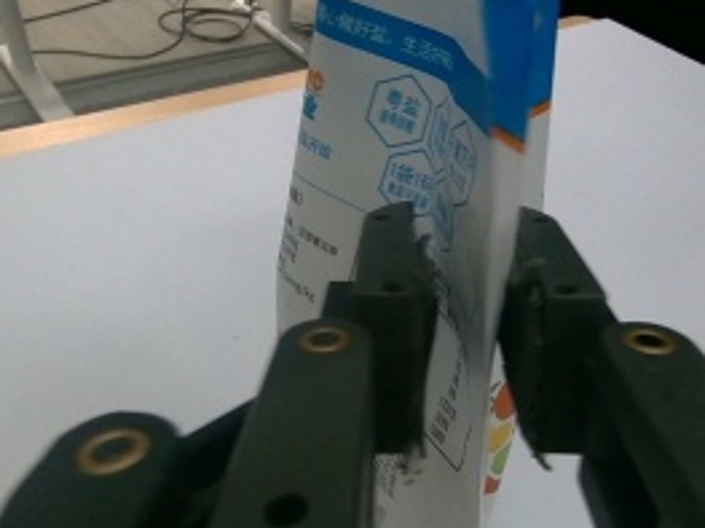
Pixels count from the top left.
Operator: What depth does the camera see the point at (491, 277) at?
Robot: That's 87 mm.
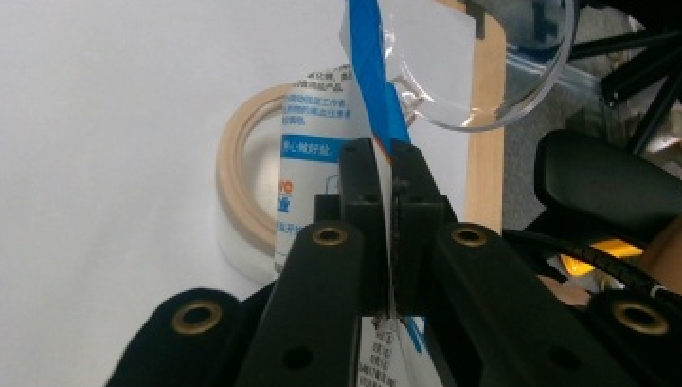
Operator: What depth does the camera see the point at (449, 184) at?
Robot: That's 305 mm.
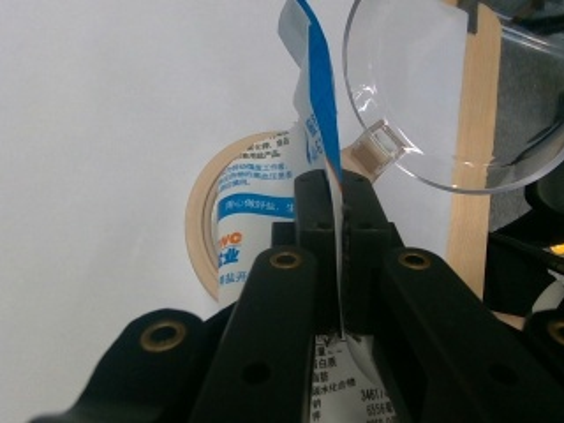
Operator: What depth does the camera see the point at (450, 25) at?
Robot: That's 306 mm.
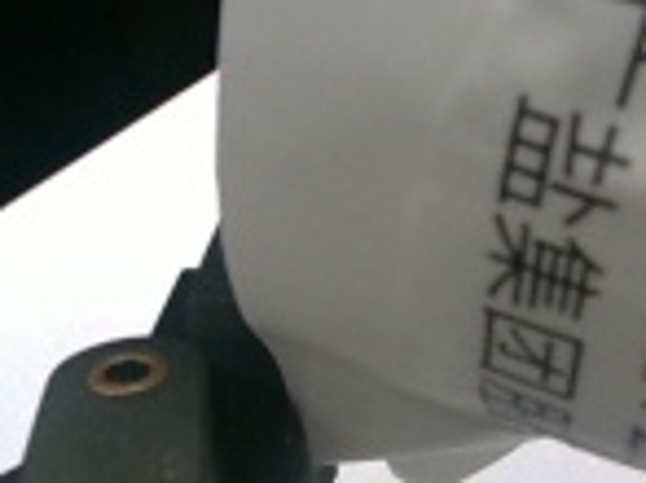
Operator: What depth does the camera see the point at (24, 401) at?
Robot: That's 342 mm.
